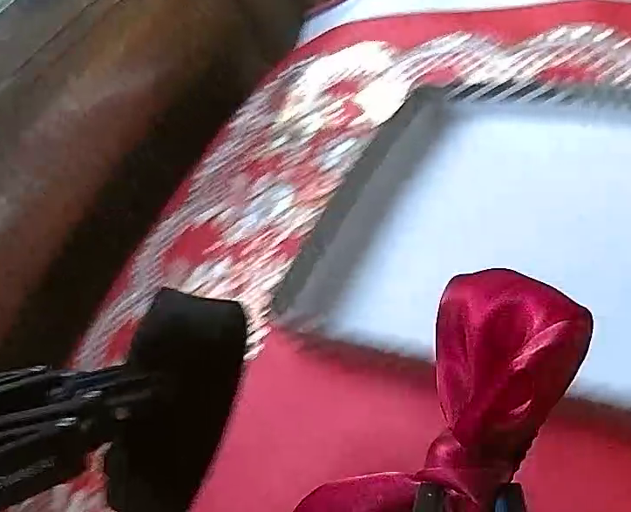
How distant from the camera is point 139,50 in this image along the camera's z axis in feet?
2.090

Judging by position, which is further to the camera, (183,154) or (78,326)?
(183,154)

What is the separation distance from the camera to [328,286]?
349 mm

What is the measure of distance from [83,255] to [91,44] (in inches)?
9.98

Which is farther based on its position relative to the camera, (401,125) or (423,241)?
(401,125)

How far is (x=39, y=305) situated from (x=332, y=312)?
422 millimetres

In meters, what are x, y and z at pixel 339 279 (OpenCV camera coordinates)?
(0.016, 0.016, 0.351)

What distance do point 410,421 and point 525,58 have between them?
0.301 metres

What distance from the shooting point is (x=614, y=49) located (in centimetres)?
34.6

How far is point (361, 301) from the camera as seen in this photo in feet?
1.088

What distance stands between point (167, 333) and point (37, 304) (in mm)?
450

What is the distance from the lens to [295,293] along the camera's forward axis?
13.21 inches

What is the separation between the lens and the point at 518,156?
353mm

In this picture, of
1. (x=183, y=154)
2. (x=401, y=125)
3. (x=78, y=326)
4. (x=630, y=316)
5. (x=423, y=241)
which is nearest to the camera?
(x=630, y=316)

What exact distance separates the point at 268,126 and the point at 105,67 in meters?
0.245

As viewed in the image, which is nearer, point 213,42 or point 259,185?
point 259,185

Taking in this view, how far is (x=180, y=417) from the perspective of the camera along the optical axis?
213 millimetres

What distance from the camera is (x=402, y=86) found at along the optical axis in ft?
1.509

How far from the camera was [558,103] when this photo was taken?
0.346 meters

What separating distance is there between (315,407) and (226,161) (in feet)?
1.088

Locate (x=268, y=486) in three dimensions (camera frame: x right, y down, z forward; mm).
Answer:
(-30, 125, 279)

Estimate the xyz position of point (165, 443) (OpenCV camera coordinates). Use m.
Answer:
(-0.066, 0.074, 0.209)

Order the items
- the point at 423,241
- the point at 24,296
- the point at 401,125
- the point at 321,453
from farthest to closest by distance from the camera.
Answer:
1. the point at 24,296
2. the point at 401,125
3. the point at 423,241
4. the point at 321,453
